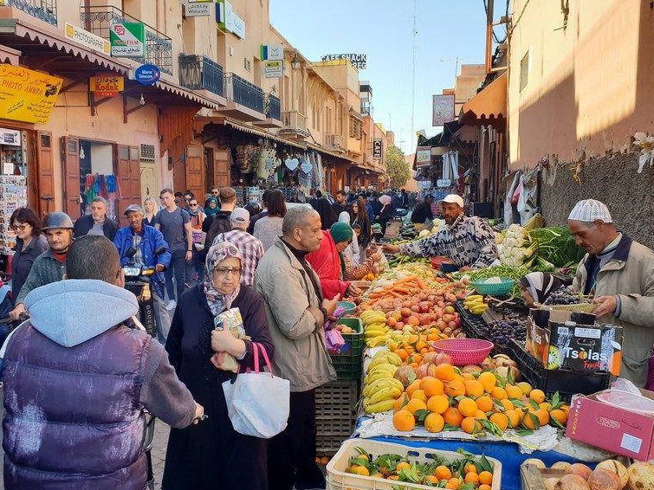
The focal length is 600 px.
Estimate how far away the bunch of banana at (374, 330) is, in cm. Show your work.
Edge pixels: (374, 309), (374, 347)
True size: about 34.1 cm
Size in the image = 347 - 309 = 38 px
Distance = focal length * true size / size in the image = 600 * 34.1 / 38 = 538.4 cm
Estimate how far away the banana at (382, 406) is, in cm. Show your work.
Edge pixels: (364, 410), (396, 401)
True size: about 20.6 cm
Size in the image = sqrt((396 - 364)^2 + (410 - 401)^2) = 33 px
Distance = focal length * true size / size in the image = 600 * 20.6 / 33 = 374.5 cm
